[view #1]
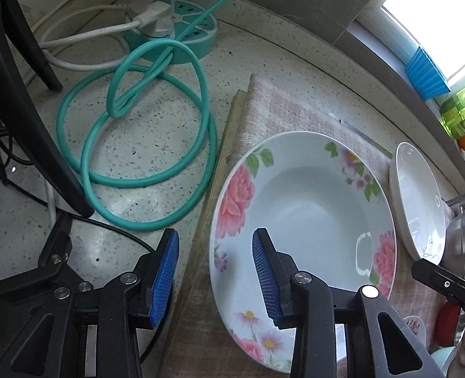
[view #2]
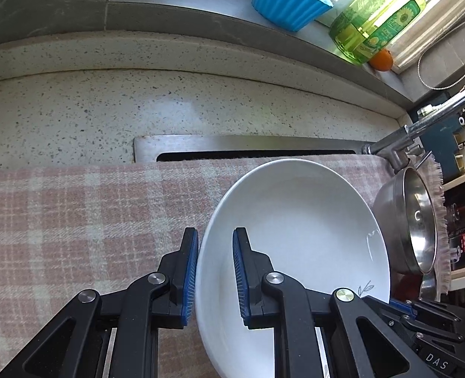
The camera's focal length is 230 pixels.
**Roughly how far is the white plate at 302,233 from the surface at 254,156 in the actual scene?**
Looks like 120 mm.

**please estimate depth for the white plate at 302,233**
The depth is 170 mm.

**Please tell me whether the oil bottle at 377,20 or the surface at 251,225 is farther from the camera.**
The oil bottle at 377,20 sits farther back.

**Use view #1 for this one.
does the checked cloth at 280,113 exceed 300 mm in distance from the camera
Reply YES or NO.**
NO.

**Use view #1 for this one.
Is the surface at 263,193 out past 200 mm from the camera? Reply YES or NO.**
NO.

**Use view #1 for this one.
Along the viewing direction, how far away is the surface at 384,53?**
Maybe 301 mm.

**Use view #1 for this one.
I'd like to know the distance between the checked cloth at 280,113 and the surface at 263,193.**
Roughly 95 mm in a straight line.

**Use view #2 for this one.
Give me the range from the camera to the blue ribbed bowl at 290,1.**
202 mm or so.

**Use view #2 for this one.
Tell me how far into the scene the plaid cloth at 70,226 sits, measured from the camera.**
It's 129 mm away.

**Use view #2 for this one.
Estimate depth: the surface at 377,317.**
It's about 57 mm away.

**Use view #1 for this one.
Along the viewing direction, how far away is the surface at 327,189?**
It's about 186 mm away.

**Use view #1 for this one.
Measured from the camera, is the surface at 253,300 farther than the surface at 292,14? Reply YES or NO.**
NO.

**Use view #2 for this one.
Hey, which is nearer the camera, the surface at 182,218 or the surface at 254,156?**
It's the surface at 182,218.

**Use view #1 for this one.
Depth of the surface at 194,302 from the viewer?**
131 mm from the camera.

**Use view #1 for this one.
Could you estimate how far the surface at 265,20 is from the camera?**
Depth: 267 mm.

